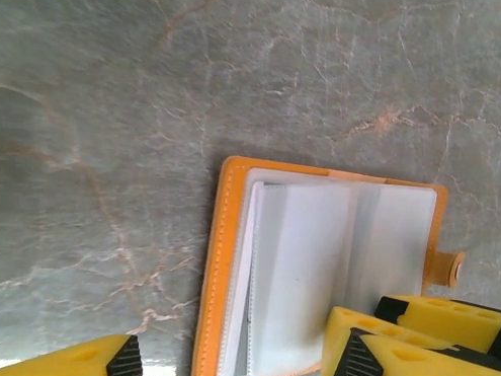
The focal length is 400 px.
Input: what sideways move puts the gripper in line with the orange card holder located at [214, 296]?
Output: left by 1.2cm
Input: If the hand keeps moving straight where it points, how far until the fingertips are level with the orange card holder located at [214, 296]?
Output: 6.1cm
